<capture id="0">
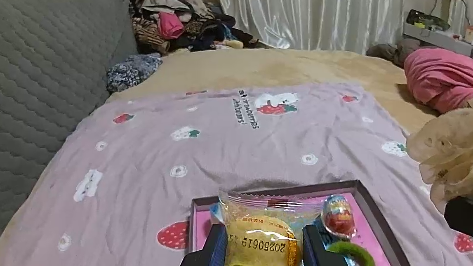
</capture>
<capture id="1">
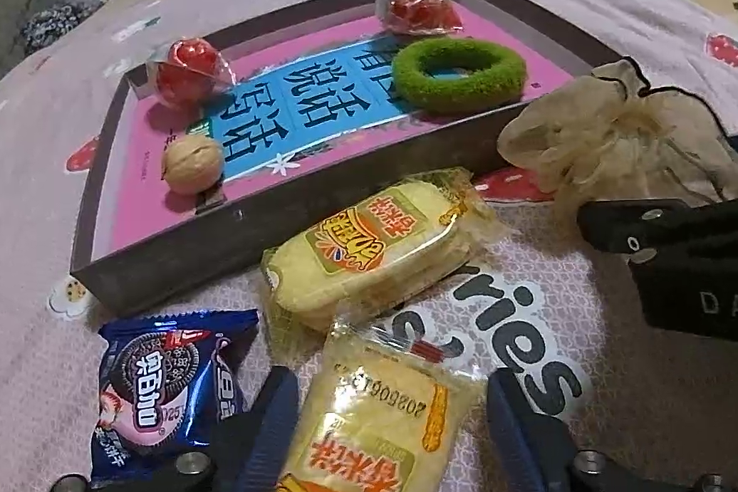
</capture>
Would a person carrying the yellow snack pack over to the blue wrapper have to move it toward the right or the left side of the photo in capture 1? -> left
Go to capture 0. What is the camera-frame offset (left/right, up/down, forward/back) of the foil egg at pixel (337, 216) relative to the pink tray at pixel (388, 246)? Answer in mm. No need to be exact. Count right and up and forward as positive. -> (-87, 52, 11)
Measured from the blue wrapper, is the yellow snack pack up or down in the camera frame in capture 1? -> up
